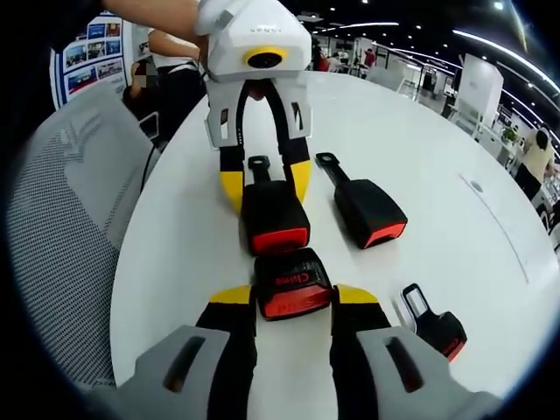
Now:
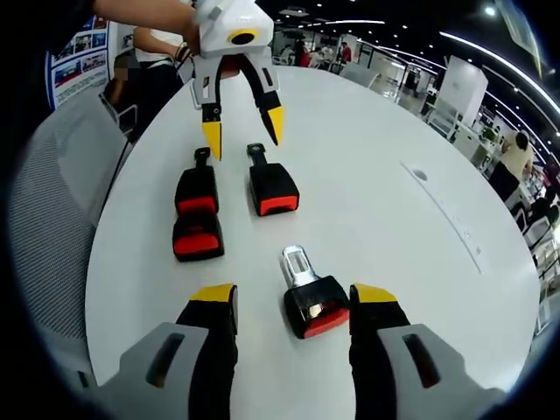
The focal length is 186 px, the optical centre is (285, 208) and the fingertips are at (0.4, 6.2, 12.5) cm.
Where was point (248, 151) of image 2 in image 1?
[318, 161]
